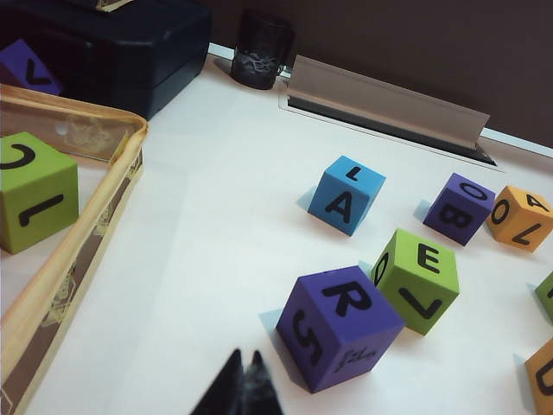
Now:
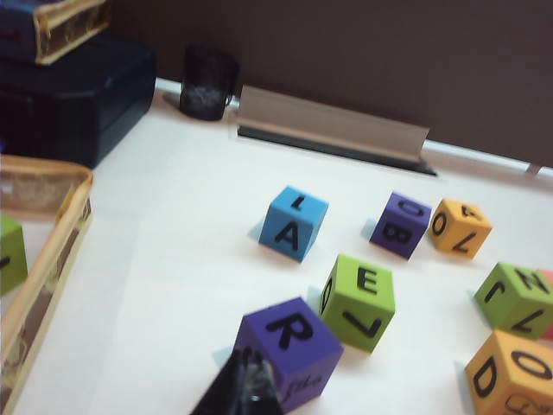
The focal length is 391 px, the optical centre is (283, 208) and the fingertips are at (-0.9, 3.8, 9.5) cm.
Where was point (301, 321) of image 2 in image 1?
[359, 290]
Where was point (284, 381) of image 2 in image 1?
[341, 348]
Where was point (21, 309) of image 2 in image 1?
[72, 247]
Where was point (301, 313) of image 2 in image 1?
[359, 282]
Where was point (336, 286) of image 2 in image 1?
[395, 260]
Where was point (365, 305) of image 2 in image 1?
[427, 283]
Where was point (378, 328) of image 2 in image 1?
[436, 310]
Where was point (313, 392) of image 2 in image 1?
[364, 367]
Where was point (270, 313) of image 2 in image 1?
[326, 278]
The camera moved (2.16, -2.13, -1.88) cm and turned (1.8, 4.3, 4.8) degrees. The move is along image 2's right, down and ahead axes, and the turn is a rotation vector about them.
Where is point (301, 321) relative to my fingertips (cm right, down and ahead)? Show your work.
Same point in image 1: (359, 290)
Lens distortion: small
Without the rotation = (359, 290) rotated by (-1.8, -4.3, -4.8) degrees = (336, 296)
Parallax in x = 336 - 301 = 35 px
Pixels from centre = 336 - 283 = 53 px
Depth = (focal length * move right - pixels from centre * move ahead) / parallax = (391 * 2.16 - 53 * (-1.88)) / 35 = (844.56 - (-99.64)) / 35 = 944.2 / 35 = 27.0 cm
Right of the camera = (x - centre x) * depth / focal length = (301 - 283) * 27.0 / 391 = 1.2 cm
Down from the camera = (y - centre y) * depth / focal length = (321 - 208) * 27.0 / 391 = 7.8 cm
From the fingertips = (right, down, depth) - fingertips = (1.2, 7.8, 27.0) - (-0.9, 3.8, 9.5) = (2.1, 4.0, 17.5) cm
Between the fingers? no
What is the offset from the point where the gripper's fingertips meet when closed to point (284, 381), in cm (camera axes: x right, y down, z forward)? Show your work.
Same point in image 1: (341, 348)
Lens distortion: small
Without the rotation = (341, 348) rotated by (-1.8, -4.3, -4.8) degrees = (324, 356)
Parallax in x = 324 - 284 = 40 px
Pixels from centre = 324 - 283 = 41 px
Depth = (focal length * move right - pixels from centre * move ahead) / parallax = (391 * 2.16 - 41 * (-1.88)) / 40 = (844.56 - (-77.08)) / 40 = 921.64 / 40 = 23.0 cm
Right of the camera = (x - centre x) * depth / focal length = (284 - 283) * 23.0 / 391 = 0.1 cm
Down from the camera = (y - centre y) * depth / focal length = (381 - 208) * 23.0 / 391 = 10.2 cm
From the fingertips = (right, down, depth) - fingertips = (0.1, 10.2, 23.0) - (-0.9, 3.8, 9.5) = (1.0, 6.4, 13.5) cm
Between the fingers? no
